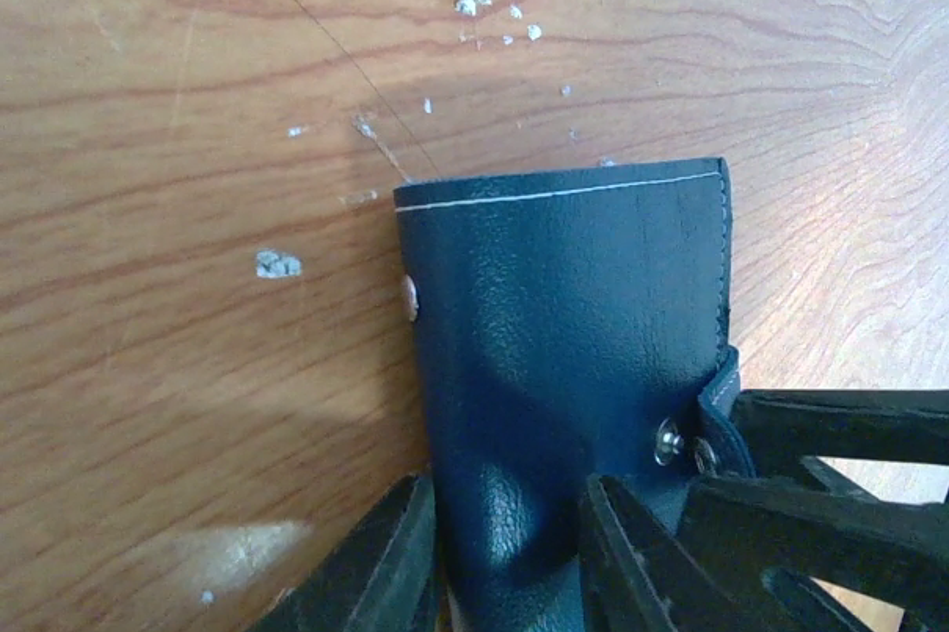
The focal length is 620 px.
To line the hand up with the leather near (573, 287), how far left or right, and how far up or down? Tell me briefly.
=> Shift 1.0 cm to the right and 3.3 cm up.
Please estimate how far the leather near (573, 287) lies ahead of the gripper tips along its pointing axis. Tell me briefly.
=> Still 1.2 cm.
